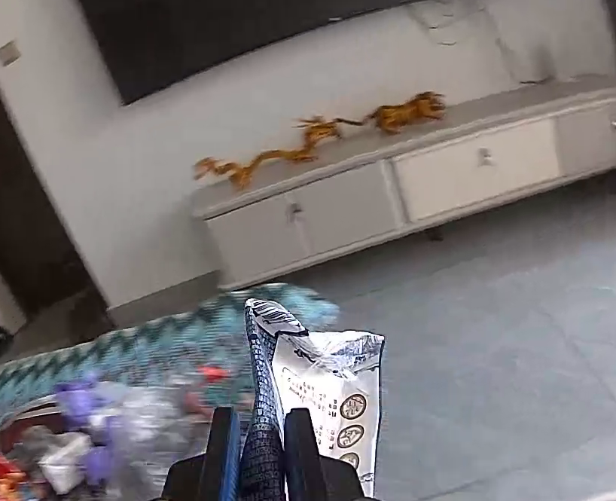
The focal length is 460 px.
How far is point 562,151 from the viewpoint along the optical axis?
138.5 cm

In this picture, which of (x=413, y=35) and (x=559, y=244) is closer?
(x=559, y=244)

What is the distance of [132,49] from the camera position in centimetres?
139.8

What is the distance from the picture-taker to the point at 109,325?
6.039 feet

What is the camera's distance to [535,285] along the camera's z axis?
118.5 centimetres

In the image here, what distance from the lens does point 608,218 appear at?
1357 mm

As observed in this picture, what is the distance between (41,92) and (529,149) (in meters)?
1.753

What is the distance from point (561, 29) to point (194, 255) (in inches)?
68.44

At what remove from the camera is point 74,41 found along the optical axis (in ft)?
4.689

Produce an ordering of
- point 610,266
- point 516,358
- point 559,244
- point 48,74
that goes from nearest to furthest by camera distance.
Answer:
1. point 516,358
2. point 610,266
3. point 559,244
4. point 48,74

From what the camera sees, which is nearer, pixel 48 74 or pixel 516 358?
pixel 516 358

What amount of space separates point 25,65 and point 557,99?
1.919 meters

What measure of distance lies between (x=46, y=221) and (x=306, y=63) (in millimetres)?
1710

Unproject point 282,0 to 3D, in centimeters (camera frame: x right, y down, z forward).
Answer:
(-6.3, -83.8, 138.8)

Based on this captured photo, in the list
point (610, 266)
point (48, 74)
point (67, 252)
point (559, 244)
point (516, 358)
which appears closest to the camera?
point (516, 358)

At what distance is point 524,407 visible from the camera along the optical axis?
832 mm

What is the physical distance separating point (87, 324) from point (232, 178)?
0.969 metres

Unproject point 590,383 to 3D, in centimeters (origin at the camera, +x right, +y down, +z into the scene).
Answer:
(59.9, 25.6, 81.4)

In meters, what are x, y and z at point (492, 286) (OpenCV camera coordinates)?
(0.531, 0.092, 1.255)

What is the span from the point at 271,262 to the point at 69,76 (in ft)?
3.373

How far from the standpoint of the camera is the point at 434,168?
1404mm

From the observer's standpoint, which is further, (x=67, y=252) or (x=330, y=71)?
(x=67, y=252)

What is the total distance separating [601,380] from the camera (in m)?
0.811
